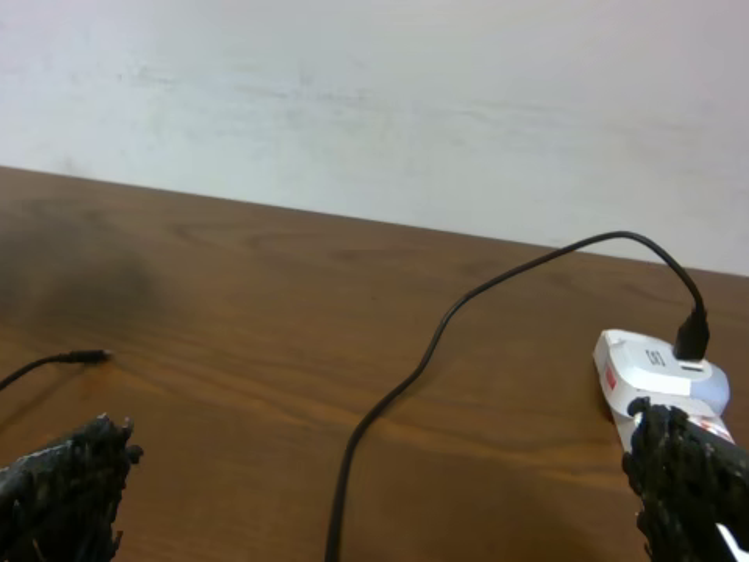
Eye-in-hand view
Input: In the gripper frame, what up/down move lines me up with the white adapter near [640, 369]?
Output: 112 millimetres down.
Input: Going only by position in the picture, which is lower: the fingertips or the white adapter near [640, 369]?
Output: The fingertips.
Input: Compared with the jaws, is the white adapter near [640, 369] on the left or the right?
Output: Right.
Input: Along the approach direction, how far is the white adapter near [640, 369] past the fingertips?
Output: Around 194 millimetres.
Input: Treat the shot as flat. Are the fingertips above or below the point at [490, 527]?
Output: Above.
